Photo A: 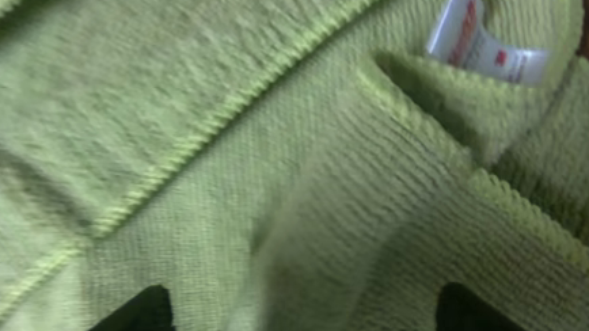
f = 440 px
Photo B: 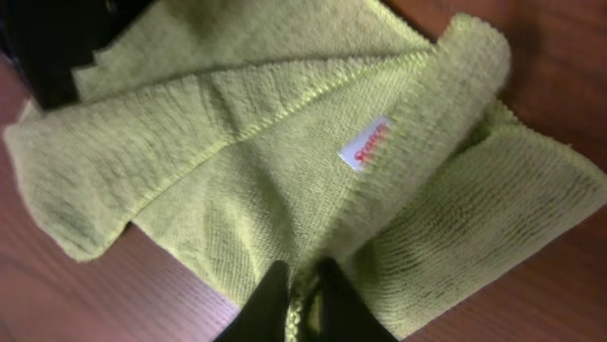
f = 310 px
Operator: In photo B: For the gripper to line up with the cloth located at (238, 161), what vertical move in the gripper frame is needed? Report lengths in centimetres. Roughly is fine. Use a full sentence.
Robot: In the gripper frame, the cloth located at (238, 161)'s up/down displacement from the approach line is 1 cm up.
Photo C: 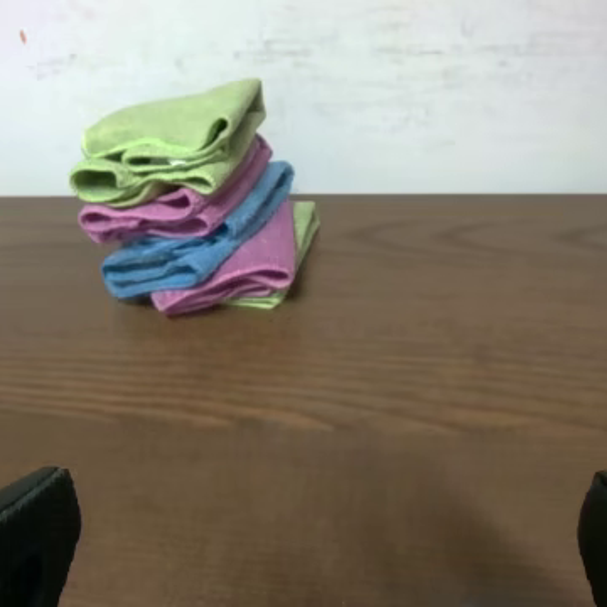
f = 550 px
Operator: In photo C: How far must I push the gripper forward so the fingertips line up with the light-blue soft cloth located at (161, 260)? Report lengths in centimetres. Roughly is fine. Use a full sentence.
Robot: Along where the gripper points, the separation between its tips and the light-blue soft cloth located at (161, 260) is 31 cm.
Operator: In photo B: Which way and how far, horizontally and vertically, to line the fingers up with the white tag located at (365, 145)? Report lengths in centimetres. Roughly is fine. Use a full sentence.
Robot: Along its own axes, the gripper should go toward the white tag located at (365, 145) by 3 cm to the right and 3 cm up.
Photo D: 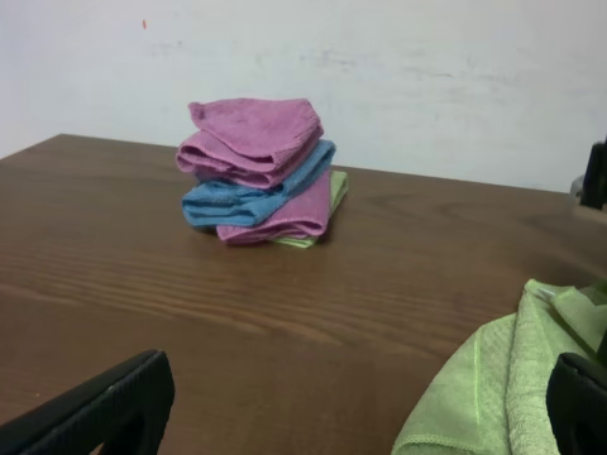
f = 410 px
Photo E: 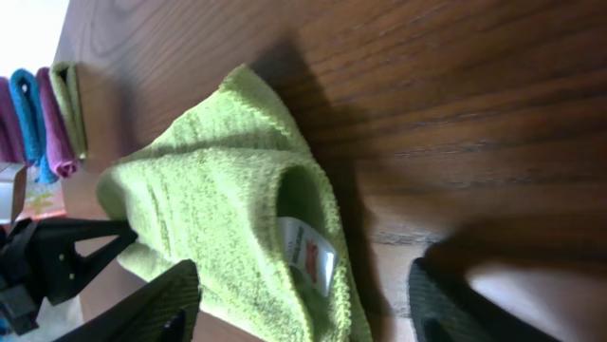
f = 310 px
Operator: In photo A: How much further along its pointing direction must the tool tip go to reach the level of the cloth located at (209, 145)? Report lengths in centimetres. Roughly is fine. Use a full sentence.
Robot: The axial distance from the jaws to the cloth located at (209, 145) is 4 cm.
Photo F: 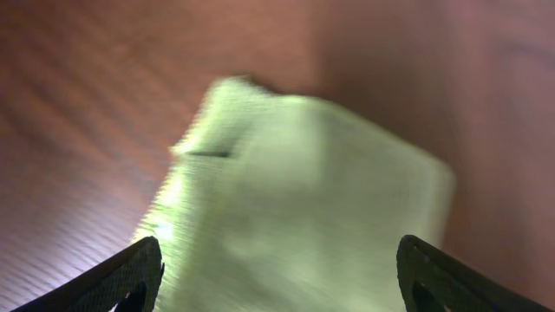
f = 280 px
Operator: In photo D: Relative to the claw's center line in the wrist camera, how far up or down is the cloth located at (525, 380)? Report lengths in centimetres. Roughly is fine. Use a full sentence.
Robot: In the end effector frame, the vertical misalignment between the approach axis and the cloth located at (525, 380) is 15 cm down.
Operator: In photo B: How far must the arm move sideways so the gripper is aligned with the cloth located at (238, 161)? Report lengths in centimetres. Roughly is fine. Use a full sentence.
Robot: The left/right gap between the gripper fingers and the cloth located at (238, 161) measures 3 cm to the left.
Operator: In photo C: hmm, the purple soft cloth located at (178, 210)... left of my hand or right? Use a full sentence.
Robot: Relative to the gripper, the purple soft cloth located at (178, 210) is on the left.
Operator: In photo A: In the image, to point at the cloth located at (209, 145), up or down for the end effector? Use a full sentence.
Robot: Seen from the hand camera, aiming at the cloth located at (209, 145) calls for a shift up.
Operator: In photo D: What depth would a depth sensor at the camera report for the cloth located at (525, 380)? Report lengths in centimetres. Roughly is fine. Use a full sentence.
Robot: Seen from the camera, the cloth located at (525, 380) lies at a depth of 29 cm.
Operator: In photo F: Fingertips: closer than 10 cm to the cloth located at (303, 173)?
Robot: yes
